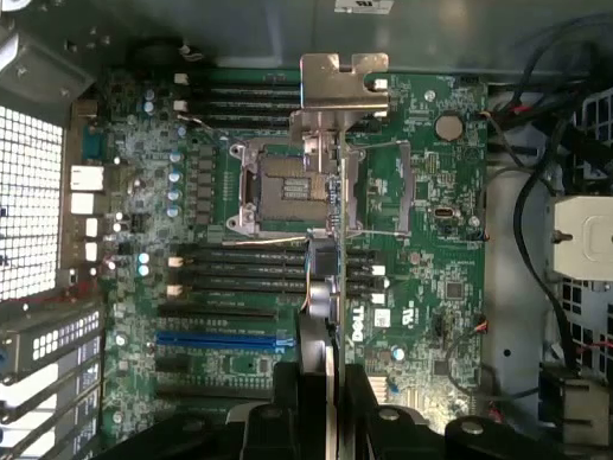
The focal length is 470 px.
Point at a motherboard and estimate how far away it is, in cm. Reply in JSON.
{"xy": [206, 176], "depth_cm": 35.3}
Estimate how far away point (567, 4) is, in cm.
22.6
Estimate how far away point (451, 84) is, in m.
0.35
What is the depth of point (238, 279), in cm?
35.3
